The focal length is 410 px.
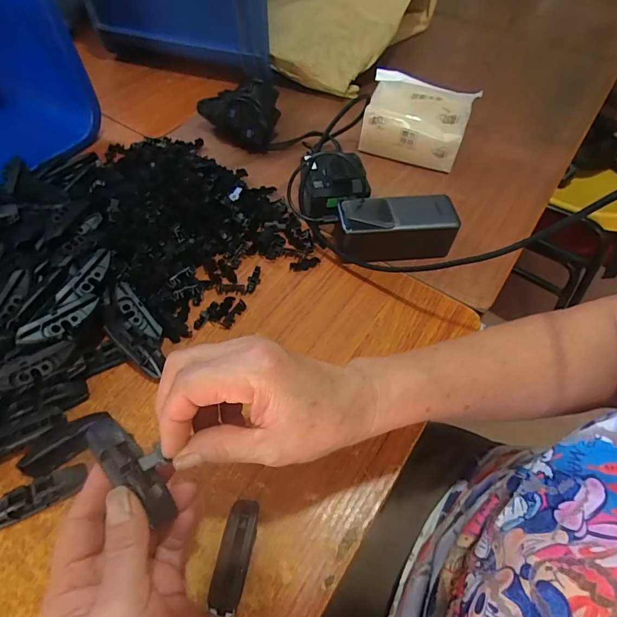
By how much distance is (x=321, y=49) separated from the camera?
63.4 cm

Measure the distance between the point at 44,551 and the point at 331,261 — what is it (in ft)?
1.19

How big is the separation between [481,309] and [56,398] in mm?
419

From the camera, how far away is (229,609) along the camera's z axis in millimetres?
274

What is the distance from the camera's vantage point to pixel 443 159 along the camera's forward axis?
0.55m

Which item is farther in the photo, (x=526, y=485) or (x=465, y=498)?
(x=465, y=498)

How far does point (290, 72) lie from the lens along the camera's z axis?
662 mm

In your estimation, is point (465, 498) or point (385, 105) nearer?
point (465, 498)

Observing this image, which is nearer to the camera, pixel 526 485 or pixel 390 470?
pixel 526 485

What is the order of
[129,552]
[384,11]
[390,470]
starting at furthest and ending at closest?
[384,11] > [390,470] > [129,552]

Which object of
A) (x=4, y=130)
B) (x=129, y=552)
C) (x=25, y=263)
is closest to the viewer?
(x=129, y=552)

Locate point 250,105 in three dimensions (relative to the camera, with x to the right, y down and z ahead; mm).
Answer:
(-77, -267, 535)

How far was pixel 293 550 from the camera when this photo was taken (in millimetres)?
308

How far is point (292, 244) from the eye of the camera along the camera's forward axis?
47.7 centimetres

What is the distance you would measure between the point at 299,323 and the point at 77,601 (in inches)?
10.69

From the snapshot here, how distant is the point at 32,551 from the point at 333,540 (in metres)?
0.23

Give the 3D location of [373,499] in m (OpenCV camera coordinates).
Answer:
(0.052, 0.154, 0.328)

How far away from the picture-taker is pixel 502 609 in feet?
0.70

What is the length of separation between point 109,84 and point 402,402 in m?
0.72

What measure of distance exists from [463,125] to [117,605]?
1.911 ft

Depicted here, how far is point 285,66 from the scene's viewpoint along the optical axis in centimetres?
65.5

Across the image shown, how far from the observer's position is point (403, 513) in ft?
1.35

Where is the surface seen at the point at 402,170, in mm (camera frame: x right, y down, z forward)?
(131, -193, 568)
